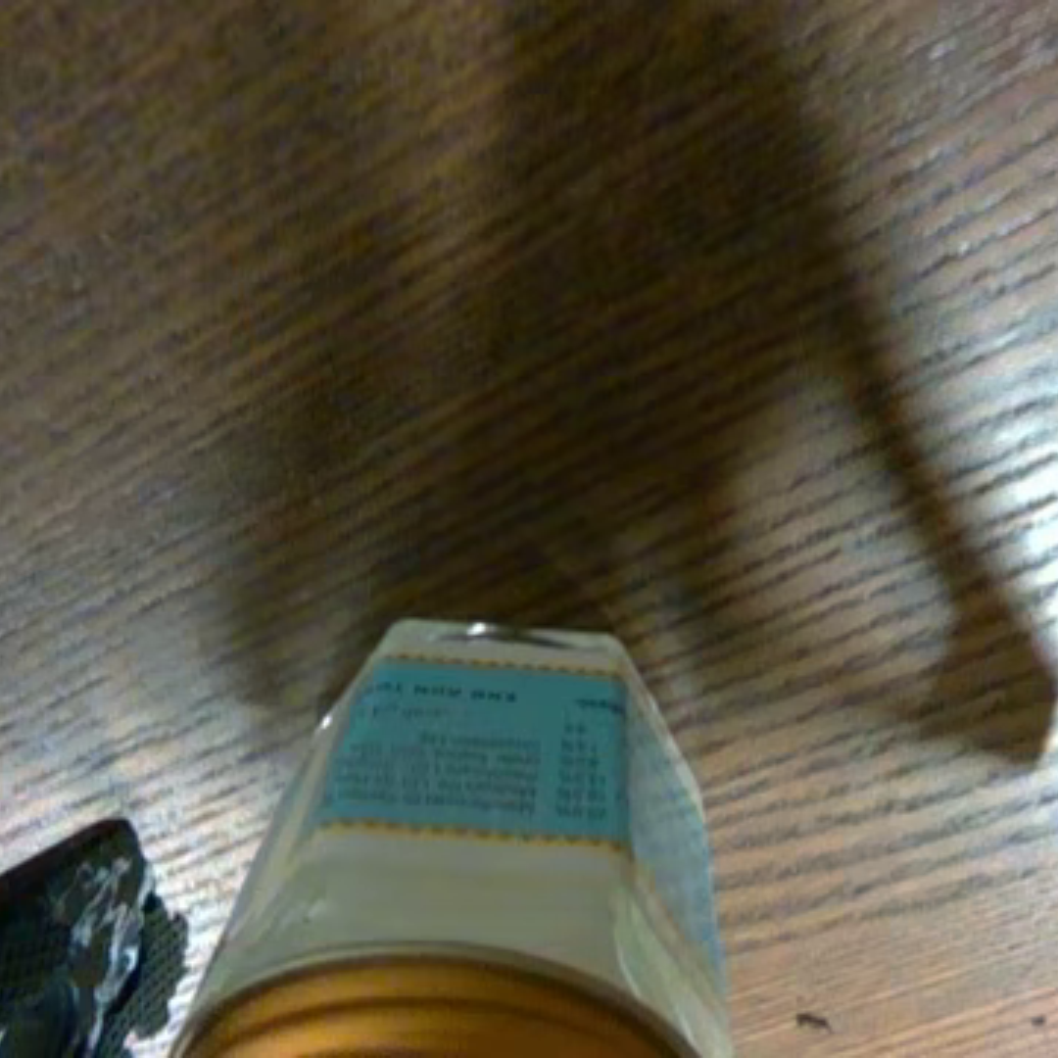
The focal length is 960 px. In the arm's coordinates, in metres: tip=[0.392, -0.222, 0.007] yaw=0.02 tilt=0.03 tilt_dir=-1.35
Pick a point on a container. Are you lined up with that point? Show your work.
Container: at (474, 912)
Going straight down, the gripper lands at: (598, 776)
Error right in the picture ≈ -0.008 m
Error up in the picture ≈ 0.021 m (as if seen from straight overhead; perspective puts the point's pixel below the landing spot)
Picture right, in the arm's axes = (cos(yaw), sin(yaw)) = (cos(0.02), sin(0.02)) = (1.000, 0.020)
Picture up, in the arm's axes = (-sin(yaw), cos(yaw)) = (-0.020, 1.000)
Move = error right * picture right + error up * picture up = -0.008 * (1.000, 0.020) + 0.021 * (-0.020, 1.000) = (-0.008, 0.021) m
Goal = tip + move = (0.392, -0.222) + (-0.008, 0.021) = (0.384, -0.201) m
Distance to move = sqrt((-0.008)^2 + 0.021^2) = 0.022 m
Lined up (within 0.02 m)? 0.022 >= 0.02, so no
